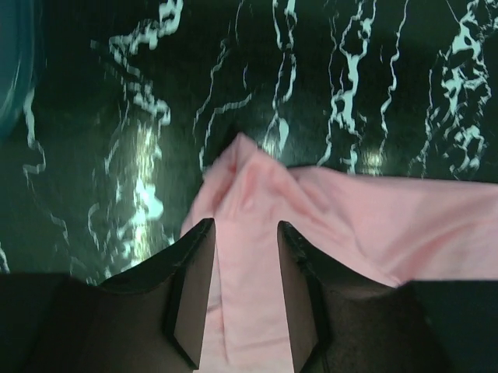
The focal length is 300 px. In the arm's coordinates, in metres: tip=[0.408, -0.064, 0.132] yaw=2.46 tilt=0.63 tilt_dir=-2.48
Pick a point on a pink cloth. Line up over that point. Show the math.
Pink cloth: at (397, 229)
Where the gripper would land: (227, 179)
Gap right in the image: about 0.166 m
Gap up in the image: about -0.056 m
Image right, in the arm's axes = (cos(yaw), sin(yaw)) = (cos(2.46), sin(2.46)) = (-0.777, 0.630)
Image up, in the arm's axes = (-sin(yaw), cos(yaw)) = (-0.630, -0.777)
Move = gap right * image right + gap up * image up = 0.166 * (-0.777, 0.630) + (-0.056) * (-0.630, -0.777) = (-0.094, 0.148) m
Goal = tip + move = (0.408, -0.064) + (-0.094, 0.148) = (0.314, 0.084) m
Distance to move = sqrt((-0.094)^2 + 0.148^2) = 0.175 m
Lined up before the move (within 0.02 m)? 0.175 >= 0.02, so no
